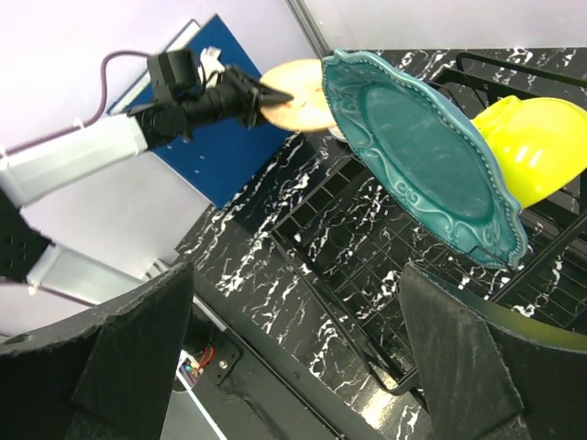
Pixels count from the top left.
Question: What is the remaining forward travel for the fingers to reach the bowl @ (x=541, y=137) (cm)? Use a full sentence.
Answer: Looking down the gripper's axis, the fingertips are behind the bowl @ (x=541, y=137) by 12.2 cm.

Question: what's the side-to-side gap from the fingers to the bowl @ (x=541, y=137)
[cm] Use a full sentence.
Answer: For the fingers to line up with the bowl @ (x=541, y=137), the hand should shift 17.2 cm right.

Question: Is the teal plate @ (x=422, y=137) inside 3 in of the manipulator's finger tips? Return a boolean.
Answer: false

